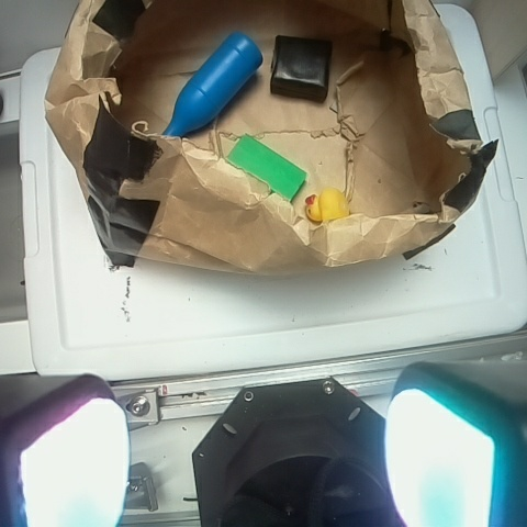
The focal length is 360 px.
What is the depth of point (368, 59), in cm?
29.7
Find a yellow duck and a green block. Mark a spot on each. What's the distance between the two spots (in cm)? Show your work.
Yellow duck: at (331, 205), depth ≈ 27.3 cm
Green block: at (249, 156), depth ≈ 28.6 cm
Difference across the image ≈ 7.4 cm
Depth difference = 28.6 - 27.3 = 1.3 cm
Distance = √(difference across the image² + depth difference²) = √(7.4² + 1.3²) = 7.5 cm
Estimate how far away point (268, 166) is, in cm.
28.6
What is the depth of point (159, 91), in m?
0.309
